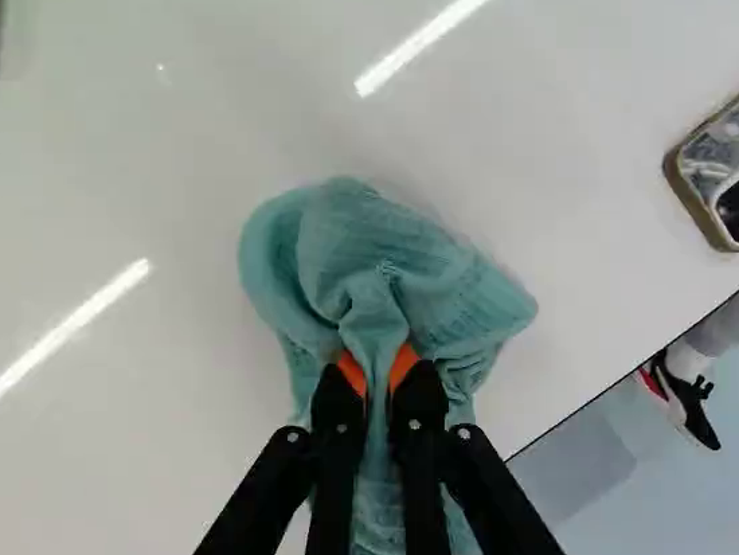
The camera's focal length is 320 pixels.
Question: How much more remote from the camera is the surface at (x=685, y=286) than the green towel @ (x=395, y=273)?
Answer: Approx. 32mm.

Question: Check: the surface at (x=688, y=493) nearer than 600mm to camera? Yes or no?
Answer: No.

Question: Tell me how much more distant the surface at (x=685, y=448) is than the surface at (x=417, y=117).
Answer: Approx. 767mm.

